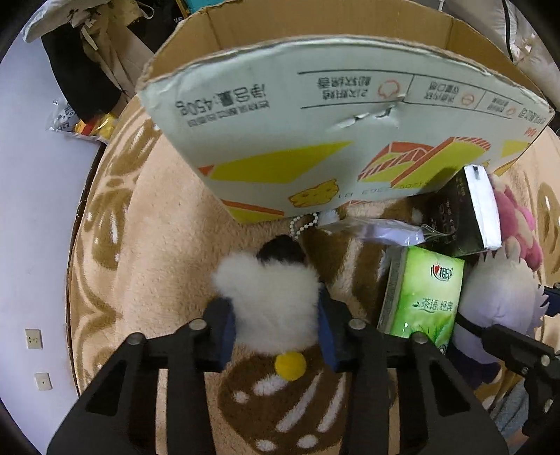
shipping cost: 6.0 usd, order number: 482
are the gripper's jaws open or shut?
partly open

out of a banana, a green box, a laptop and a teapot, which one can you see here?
box

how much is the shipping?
6.0 usd

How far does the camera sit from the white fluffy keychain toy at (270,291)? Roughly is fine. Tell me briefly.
Its depth is about 4 inches.

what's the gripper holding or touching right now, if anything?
a white fluffy toy

